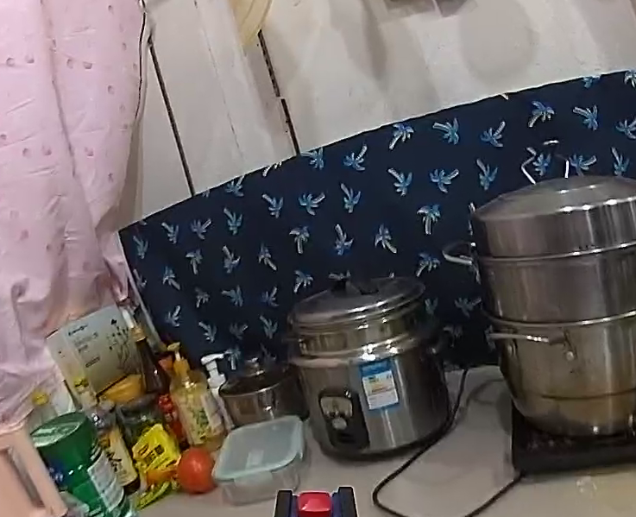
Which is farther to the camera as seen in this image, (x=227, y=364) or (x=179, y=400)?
(x=227, y=364)

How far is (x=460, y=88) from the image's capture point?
3.501 feet

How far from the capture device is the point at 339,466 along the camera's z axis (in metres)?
0.851

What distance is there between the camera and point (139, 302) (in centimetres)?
129.9

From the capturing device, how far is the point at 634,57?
0.936 metres

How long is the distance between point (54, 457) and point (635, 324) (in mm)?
869

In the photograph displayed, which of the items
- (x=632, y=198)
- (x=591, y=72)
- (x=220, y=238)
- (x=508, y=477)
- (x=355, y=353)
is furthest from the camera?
(x=220, y=238)

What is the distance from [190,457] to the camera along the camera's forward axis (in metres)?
0.886

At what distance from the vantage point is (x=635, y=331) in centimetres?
58.4

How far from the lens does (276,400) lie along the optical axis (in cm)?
104.5

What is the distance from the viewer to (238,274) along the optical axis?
119.2cm

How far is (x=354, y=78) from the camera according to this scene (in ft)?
3.713

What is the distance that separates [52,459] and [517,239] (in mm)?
762

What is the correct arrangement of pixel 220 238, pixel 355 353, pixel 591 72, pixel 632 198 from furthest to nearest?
pixel 220 238 > pixel 591 72 > pixel 355 353 > pixel 632 198

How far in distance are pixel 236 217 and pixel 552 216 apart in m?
0.718

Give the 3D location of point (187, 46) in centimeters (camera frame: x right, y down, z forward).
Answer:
(-31.4, -54.0, 123.4)

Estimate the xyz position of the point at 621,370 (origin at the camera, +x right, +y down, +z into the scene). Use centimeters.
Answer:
(38.8, 12.5, 59.3)

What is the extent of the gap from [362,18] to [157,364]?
886 millimetres

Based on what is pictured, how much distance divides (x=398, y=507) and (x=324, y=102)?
0.850 metres

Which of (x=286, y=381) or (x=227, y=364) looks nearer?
(x=286, y=381)

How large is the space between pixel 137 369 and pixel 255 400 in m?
0.341

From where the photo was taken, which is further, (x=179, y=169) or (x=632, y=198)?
(x=179, y=169)

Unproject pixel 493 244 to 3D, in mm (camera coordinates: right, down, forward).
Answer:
(230, -24, 684)
